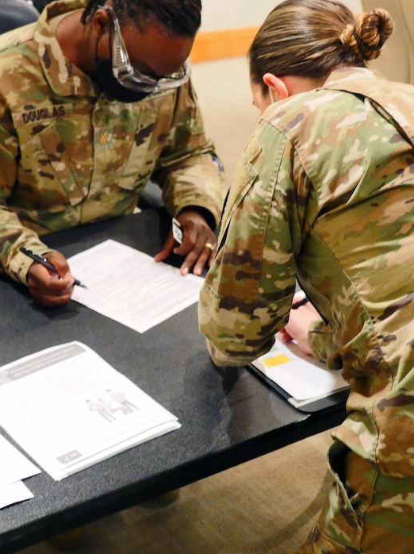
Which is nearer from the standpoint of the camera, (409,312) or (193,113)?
(409,312)

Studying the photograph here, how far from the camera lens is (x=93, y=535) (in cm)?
200

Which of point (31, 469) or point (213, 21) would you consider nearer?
point (31, 469)

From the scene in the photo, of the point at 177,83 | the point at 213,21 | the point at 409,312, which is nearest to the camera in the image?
the point at 409,312

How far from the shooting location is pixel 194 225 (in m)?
1.81

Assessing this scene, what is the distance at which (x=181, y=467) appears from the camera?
1.22 metres

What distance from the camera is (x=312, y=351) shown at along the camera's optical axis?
1455mm

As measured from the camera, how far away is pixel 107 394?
1350mm

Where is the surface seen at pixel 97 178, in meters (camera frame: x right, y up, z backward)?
(-0.24, 0.21, -1.88)

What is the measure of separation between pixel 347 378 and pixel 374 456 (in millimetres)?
130

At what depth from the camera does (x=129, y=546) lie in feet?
6.49

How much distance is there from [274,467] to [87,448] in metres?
1.08

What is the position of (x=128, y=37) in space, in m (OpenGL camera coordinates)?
(-0.15, 0.44, -1.64)

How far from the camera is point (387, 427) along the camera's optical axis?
1039 mm

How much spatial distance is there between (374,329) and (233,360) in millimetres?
302

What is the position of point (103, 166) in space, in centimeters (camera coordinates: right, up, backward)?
(-22, 24, -188)

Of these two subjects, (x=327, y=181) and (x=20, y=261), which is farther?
(x=20, y=261)

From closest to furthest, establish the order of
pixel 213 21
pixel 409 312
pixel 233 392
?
pixel 409 312
pixel 233 392
pixel 213 21

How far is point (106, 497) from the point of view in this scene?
1159 millimetres

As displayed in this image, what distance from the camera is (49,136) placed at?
176 centimetres

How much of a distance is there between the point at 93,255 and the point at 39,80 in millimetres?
358

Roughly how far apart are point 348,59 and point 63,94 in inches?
28.1

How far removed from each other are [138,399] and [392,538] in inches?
17.8
